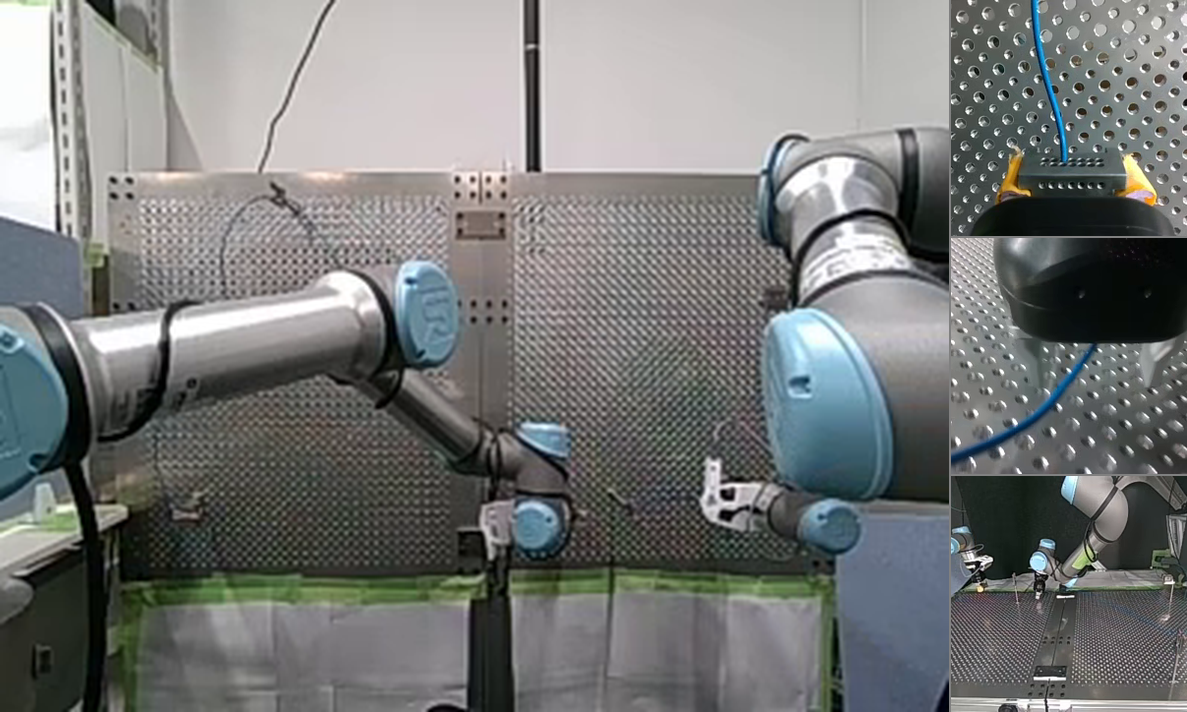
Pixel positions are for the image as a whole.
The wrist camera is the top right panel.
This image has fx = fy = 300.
Query: Depth to the point at (1052,61), please.
Result: ~8.9 in
Query: Depth to the black rectangular connector block seen at (1072,178), please.
Result: ~4.3 in
Query: Depth to the point at (1106,80), please.
Result: ~8.8 in
Query: Depth to the point at (1113,207), please.
Result: ~3.1 in
Query: Depth to the point at (1116,155), please.
Result: ~4.7 in
